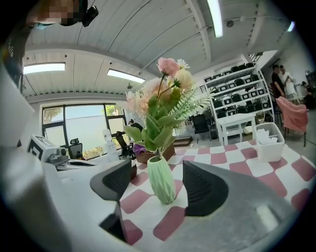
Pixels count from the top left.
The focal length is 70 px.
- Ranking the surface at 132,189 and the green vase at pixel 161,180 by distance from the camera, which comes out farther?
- the surface at 132,189
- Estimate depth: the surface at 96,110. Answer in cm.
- 270.1 cm
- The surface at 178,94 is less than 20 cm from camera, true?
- yes
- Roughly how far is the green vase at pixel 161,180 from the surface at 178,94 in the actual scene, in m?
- 0.167 m
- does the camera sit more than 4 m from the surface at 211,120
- no
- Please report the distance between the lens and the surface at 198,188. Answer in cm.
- 6.5 cm
